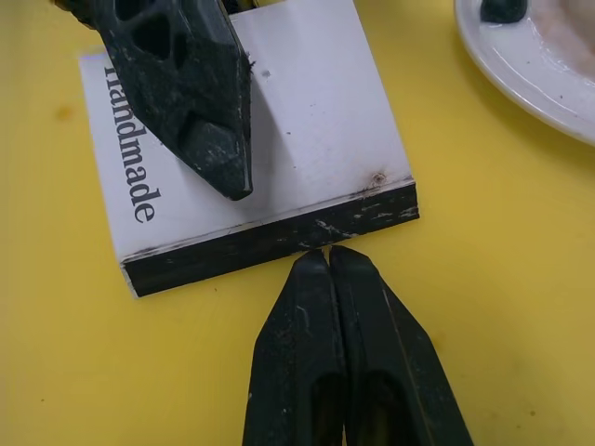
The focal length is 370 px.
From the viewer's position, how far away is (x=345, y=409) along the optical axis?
0.204 feet

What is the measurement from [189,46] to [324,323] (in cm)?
6.2

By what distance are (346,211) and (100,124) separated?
0.07 m

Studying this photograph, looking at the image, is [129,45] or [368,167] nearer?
[129,45]

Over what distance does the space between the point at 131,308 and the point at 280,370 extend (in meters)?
0.06

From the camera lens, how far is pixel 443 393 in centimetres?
5.9

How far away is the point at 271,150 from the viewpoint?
100 mm

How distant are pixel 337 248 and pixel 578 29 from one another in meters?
0.10

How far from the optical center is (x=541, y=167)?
11.1 centimetres

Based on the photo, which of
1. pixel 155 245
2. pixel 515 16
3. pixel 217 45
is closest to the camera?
pixel 217 45

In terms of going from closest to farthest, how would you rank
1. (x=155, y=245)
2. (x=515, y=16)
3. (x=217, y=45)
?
1. (x=217, y=45)
2. (x=155, y=245)
3. (x=515, y=16)

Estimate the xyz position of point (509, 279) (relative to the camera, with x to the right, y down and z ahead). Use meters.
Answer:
(0.057, 0.017, 0.096)

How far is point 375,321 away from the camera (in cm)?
6.7

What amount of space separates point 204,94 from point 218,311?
5.6 centimetres

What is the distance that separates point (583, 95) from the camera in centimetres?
10.6

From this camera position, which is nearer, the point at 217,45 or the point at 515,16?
the point at 217,45

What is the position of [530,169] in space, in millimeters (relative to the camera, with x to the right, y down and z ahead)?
(73, -15, 111)

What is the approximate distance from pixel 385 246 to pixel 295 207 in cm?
2.8

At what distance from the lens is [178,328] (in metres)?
0.10

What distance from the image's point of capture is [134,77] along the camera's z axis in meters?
0.08

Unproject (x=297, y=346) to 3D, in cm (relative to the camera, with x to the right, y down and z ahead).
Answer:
(0.0, 2.2, 6.2)

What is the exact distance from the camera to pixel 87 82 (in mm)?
107
